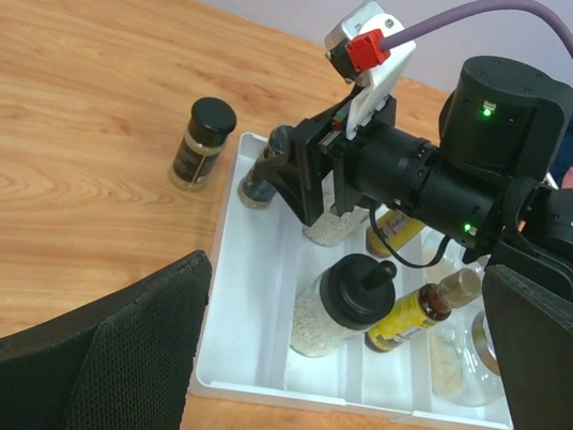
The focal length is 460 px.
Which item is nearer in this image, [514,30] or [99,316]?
[99,316]

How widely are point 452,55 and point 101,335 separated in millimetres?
770

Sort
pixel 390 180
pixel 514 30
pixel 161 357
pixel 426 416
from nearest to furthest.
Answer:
1. pixel 161 357
2. pixel 390 180
3. pixel 426 416
4. pixel 514 30

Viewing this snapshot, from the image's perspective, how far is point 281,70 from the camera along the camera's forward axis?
652 millimetres

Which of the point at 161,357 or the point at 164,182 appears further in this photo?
the point at 164,182

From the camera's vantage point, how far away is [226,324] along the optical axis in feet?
1.454

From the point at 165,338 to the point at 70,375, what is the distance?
3.8 centimetres

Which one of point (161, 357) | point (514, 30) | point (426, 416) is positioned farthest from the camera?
point (514, 30)

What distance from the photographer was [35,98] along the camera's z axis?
484mm

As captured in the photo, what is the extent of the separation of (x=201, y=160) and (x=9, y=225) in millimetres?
166

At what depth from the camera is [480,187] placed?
0.288m

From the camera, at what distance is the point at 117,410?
94 mm

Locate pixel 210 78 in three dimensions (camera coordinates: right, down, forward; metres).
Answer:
(-0.093, -0.169, 0.589)

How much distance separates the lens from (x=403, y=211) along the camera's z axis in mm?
326

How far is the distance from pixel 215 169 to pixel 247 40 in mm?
232

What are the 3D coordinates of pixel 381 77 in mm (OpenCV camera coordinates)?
(60, -87, 286)

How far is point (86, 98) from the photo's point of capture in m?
0.507

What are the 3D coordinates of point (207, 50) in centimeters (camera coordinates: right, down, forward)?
(-9.9, -21.2, 61.2)

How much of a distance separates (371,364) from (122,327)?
1.381 feet

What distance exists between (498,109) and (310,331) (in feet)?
0.842

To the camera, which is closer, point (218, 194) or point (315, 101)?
point (218, 194)

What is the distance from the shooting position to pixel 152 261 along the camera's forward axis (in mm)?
449

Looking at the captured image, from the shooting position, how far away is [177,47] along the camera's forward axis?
59.4 centimetres
